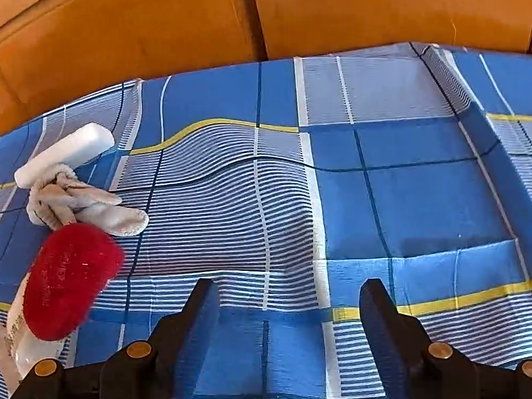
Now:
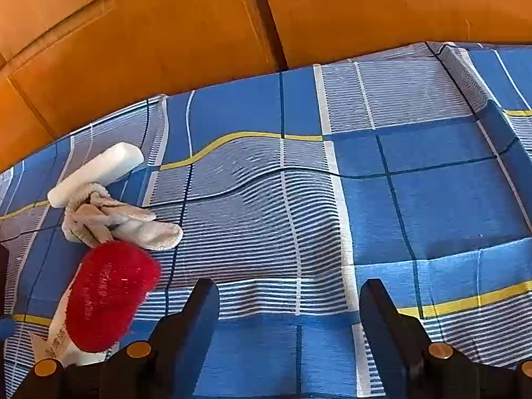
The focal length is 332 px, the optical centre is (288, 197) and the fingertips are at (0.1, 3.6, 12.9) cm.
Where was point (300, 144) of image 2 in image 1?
[275, 134]
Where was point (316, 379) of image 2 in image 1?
[283, 379]
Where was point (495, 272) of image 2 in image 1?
[474, 273]
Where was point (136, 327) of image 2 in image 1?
[95, 315]
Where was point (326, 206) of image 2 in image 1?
[299, 197]
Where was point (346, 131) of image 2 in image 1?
[323, 124]
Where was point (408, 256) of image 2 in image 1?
[383, 253]
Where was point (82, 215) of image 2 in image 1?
[46, 195]
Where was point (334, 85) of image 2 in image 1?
[314, 78]
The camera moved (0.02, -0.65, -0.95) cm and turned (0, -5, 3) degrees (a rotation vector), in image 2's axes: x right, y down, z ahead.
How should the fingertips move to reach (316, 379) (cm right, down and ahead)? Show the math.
In image 1: (283, 379)
Lens distortion: too large to triangulate
Estimated depth: about 15.3 cm
Right of the camera: about 1.4 cm
Down from the camera: about 9.4 cm
From the fingertips = (right, down, depth) - fingertips = (1.4, 9.4, 15.3) - (0.1, 3.6, 12.9) = (1.3, 5.8, 2.4) cm
Is that point where the fingertips would close? no
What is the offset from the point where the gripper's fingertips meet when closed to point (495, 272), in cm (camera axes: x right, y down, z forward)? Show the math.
In image 1: (474, 273)
Lens distortion: too large to triangulate
Estimated depth: about 17.0 cm
Right of the camera: about 12.6 cm
Down from the camera: about 4.6 cm
From the fingertips = (right, down, depth) - fingertips = (12.6, 4.6, 17.0) - (0.1, 3.6, 12.9) = (12.5, 1.0, 4.1) cm
Is that point where the fingertips would close? no
